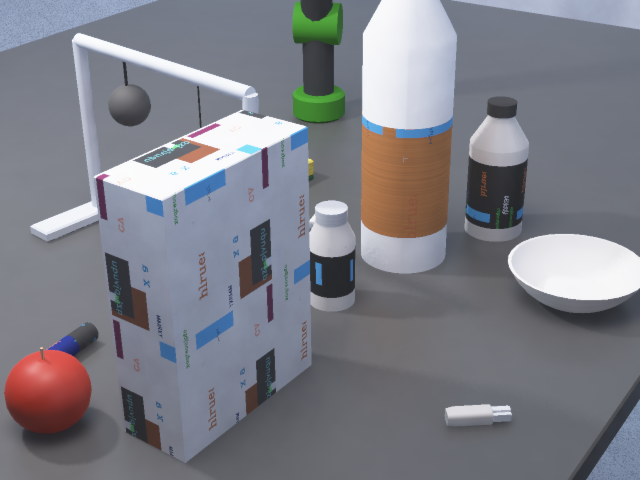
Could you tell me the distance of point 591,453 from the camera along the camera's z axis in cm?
80.3

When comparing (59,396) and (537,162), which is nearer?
(59,396)

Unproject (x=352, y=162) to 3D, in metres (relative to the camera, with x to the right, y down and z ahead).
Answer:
(0.040, -0.096, 1.294)

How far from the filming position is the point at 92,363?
909 mm

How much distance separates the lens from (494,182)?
1.073 metres

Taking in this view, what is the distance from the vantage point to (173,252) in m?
0.710

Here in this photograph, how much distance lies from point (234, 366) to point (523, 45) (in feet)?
3.545

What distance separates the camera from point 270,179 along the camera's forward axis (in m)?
0.779

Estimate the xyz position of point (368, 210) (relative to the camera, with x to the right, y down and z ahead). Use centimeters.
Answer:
(4.8, -2.9, 103.6)

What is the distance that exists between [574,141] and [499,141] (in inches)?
12.88

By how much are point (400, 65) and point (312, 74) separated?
0.461 m

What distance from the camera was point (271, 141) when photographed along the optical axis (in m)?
0.774

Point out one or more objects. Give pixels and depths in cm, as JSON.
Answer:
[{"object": "box", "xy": [207, 277], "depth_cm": 74.8}, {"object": "plug", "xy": [476, 415], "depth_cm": 82.0}]

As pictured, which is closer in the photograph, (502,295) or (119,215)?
(119,215)

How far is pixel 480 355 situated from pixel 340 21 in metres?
0.617

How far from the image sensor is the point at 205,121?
1.424 m

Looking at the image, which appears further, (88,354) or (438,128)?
(438,128)

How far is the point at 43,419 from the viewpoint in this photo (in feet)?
2.601
